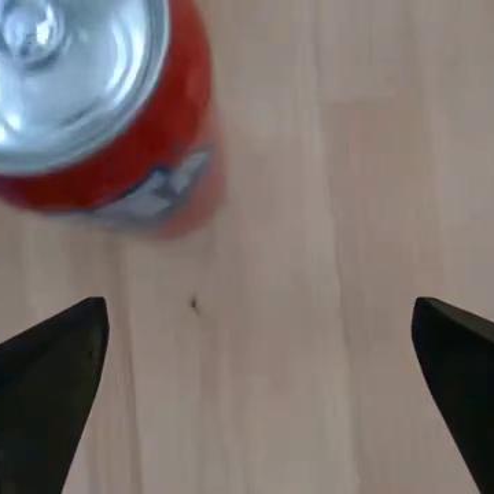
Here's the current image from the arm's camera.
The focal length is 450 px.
Checking alignment with the can at pixel (59, 111): does the arm go left or right?
=> left
